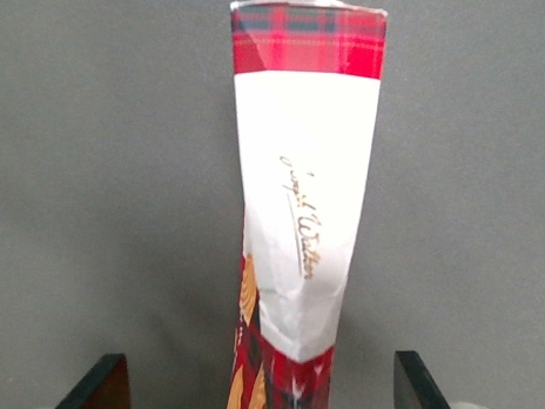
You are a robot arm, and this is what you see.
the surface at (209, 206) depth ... 0.229 metres
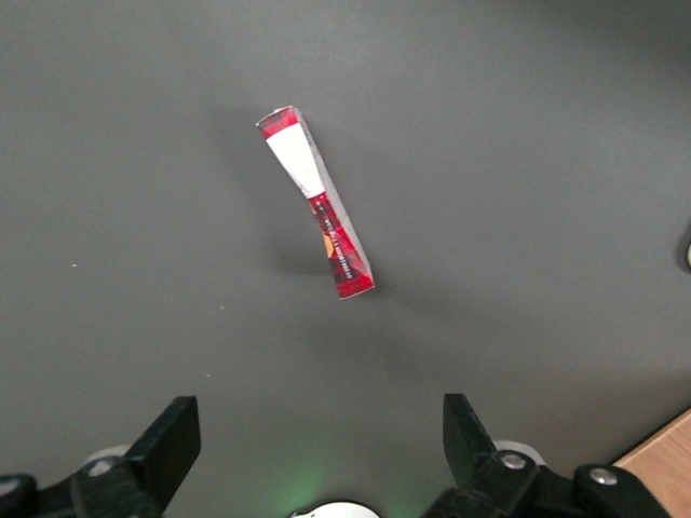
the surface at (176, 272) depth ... 0.582 metres
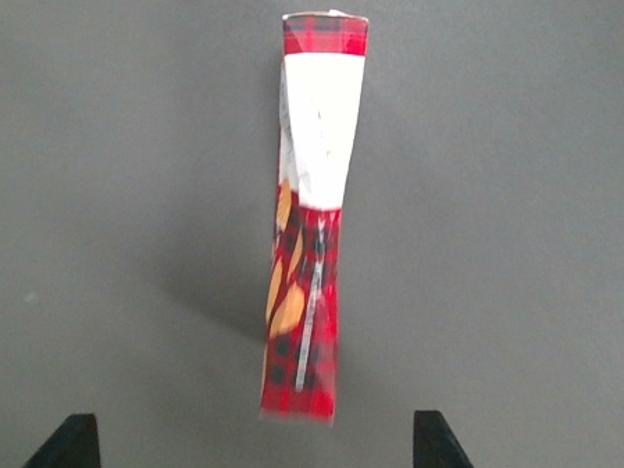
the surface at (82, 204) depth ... 0.375 metres
